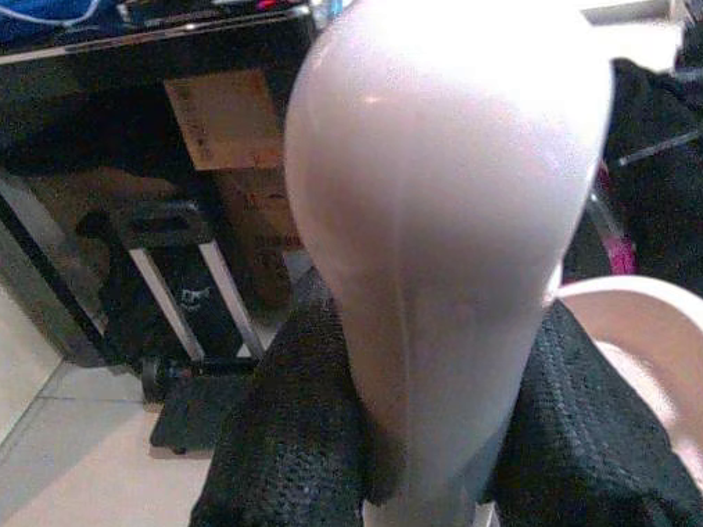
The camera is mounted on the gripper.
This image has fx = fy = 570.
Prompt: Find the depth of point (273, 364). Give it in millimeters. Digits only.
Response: 68

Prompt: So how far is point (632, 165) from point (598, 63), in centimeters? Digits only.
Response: 100.9

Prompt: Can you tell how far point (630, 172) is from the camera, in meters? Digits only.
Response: 0.952

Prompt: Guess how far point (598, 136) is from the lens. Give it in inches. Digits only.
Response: 2.3

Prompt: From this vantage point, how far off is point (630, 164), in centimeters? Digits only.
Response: 95.1

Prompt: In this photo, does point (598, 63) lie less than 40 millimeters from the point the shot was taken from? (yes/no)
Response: No

